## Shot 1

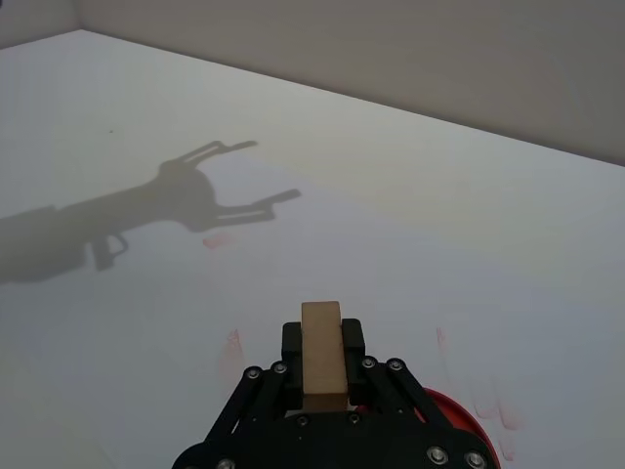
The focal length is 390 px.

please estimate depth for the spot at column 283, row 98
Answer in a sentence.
The range from the camera to the spot at column 283, row 98 is 0.426 metres.
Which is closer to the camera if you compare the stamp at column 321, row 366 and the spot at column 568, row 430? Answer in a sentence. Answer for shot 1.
The nearer to the camera, of the stamp at column 321, row 366 and the spot at column 568, row 430, is the stamp at column 321, row 366.
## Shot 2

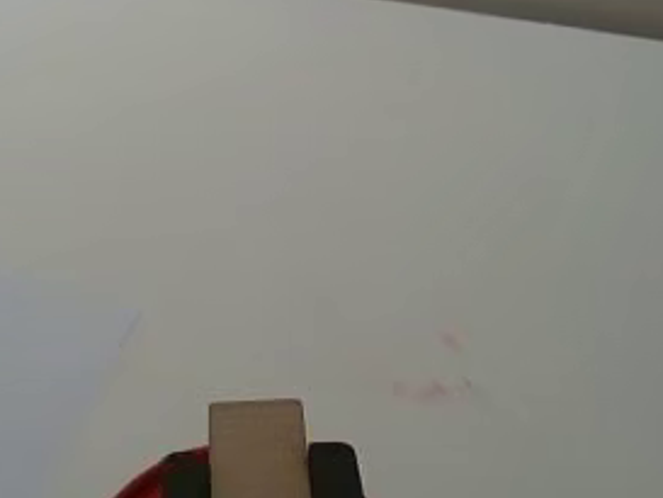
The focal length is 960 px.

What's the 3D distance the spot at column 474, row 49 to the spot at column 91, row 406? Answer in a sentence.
Going straight from the spot at column 474, row 49 to the spot at column 91, row 406 covers 0.194 metres.
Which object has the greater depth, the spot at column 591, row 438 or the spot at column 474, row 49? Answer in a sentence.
Of the two, the spot at column 591, row 438 and the spot at column 474, row 49, the farther is the spot at column 474, row 49.
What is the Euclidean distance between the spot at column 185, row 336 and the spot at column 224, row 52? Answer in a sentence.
The distance separating the spot at column 185, row 336 and the spot at column 224, row 52 is roughly 0.126 metres.
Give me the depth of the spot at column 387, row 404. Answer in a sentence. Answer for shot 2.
The spot at column 387, row 404 appears at a camera distance of 0.240 metres.
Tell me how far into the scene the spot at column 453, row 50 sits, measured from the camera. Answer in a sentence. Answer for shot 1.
The distance from the camera to the spot at column 453, row 50 is 0.349 metres.
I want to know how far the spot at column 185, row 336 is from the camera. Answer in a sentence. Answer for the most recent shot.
Relative to the camera, the spot at column 185, row 336 sits at a depth of 0.247 metres.
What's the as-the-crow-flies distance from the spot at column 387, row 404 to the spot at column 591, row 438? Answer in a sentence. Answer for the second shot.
Going straight from the spot at column 387, row 404 to the spot at column 591, row 438 covers 0.050 metres.
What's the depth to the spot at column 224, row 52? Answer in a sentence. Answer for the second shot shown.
Looking through the camera, the spot at column 224, row 52 is about 0.333 metres away.
